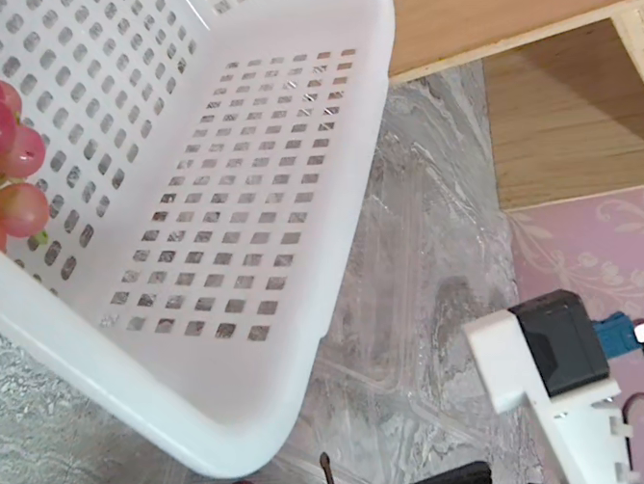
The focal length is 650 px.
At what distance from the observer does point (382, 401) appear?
48.9cm

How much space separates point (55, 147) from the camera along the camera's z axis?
0.907 feet

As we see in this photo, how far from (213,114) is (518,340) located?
185 mm

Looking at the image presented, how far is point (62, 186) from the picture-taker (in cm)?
27.9

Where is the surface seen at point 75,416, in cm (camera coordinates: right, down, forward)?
(-10.3, 6.7, 27.7)

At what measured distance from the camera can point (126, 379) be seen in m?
0.17

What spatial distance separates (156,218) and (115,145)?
1.54 inches

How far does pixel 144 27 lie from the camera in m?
0.33

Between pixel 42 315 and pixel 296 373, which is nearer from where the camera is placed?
pixel 42 315

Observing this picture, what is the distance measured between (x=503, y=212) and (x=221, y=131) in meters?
0.53

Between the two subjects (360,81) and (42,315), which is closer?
(42,315)

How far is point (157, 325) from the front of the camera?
261 mm

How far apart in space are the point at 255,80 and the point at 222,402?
0.18m

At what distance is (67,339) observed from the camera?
0.512ft

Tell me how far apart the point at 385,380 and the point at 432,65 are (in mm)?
220

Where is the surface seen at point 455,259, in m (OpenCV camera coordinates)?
(0.128, 0.013, 0.639)

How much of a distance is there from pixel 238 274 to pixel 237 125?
9.1cm

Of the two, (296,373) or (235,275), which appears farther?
(235,275)

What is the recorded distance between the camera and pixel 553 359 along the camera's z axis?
253 millimetres

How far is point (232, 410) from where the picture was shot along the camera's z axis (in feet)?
0.72

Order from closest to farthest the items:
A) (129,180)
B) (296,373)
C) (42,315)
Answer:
(42,315) → (296,373) → (129,180)

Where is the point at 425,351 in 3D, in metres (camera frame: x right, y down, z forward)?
(0.085, 0.082, 0.556)

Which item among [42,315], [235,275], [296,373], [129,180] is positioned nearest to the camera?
[42,315]
